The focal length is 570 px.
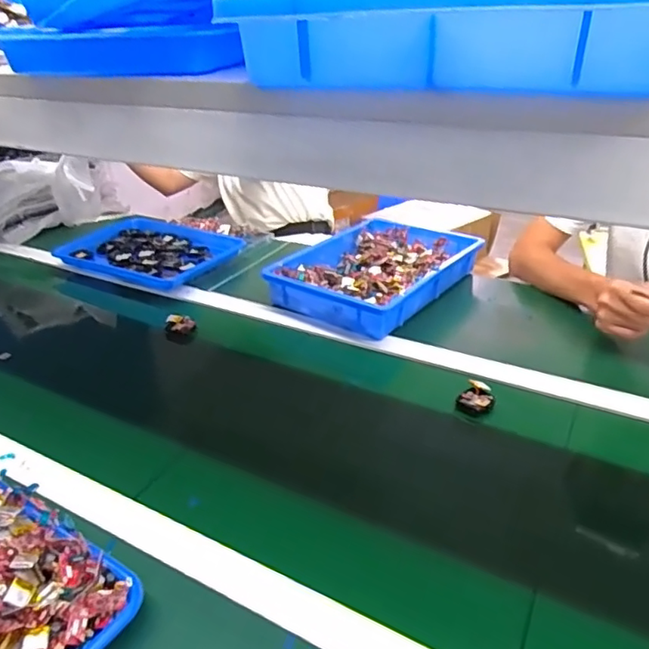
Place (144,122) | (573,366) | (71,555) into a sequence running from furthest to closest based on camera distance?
(573,366) → (71,555) → (144,122)

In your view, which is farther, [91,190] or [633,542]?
[91,190]

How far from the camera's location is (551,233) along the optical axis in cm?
102.1

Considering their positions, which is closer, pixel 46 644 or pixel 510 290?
pixel 46 644

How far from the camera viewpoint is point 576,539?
3.267 feet

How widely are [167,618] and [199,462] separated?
282 mm

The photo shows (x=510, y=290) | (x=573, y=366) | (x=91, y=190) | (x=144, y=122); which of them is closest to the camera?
(x=144, y=122)

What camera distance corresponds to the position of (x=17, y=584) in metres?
0.456

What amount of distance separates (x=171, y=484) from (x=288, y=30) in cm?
50.4

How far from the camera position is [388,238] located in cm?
109.7

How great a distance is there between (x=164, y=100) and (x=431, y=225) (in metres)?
2.263

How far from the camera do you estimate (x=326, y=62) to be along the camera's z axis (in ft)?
0.899

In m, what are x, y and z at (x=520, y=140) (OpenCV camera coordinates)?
(0.089, -0.085, 0.269)

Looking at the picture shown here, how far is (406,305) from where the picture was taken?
87.6 centimetres

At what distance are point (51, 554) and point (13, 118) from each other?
0.362 meters

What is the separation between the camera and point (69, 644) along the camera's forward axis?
437mm

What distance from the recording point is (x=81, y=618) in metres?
0.449

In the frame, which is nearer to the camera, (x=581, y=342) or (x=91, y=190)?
(x=581, y=342)

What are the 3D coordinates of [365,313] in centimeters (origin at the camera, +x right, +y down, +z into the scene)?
(5.7, -1.9, 84.3)

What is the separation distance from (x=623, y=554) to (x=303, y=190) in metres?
0.928

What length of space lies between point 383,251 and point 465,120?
2.550ft

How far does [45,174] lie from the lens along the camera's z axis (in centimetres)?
111.4

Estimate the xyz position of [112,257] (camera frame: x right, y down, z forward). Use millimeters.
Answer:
(-403, -130, 1054)
